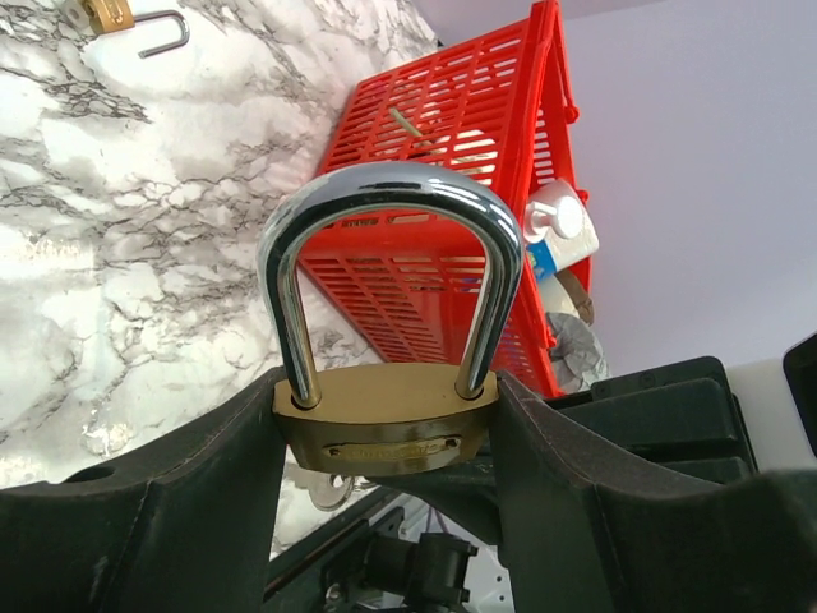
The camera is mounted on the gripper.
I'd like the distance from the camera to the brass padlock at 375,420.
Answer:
around 11.7 cm
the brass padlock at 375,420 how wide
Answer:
around 4.9 cm
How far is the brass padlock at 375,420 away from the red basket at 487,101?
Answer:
around 40.1 cm
